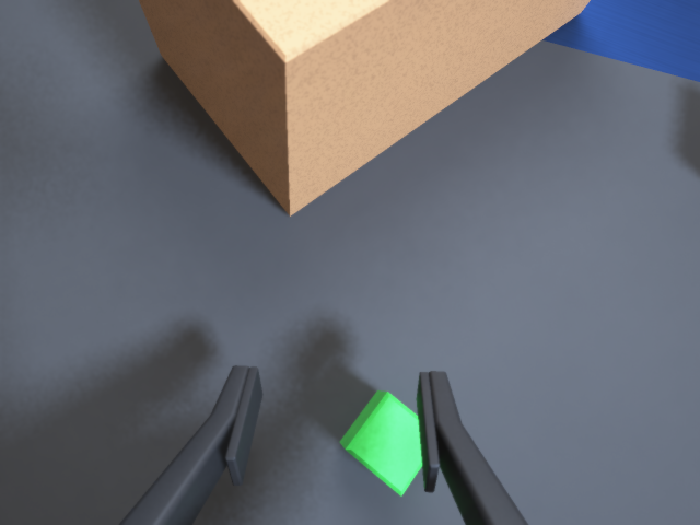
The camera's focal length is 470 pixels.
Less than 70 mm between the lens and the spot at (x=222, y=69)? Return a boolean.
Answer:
false
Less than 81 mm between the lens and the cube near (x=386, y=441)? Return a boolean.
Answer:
false
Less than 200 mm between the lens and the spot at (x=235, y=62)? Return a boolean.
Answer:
true
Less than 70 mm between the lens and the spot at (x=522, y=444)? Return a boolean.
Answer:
false
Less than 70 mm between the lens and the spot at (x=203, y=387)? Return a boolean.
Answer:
false
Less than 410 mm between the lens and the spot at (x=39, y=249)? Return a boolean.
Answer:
true
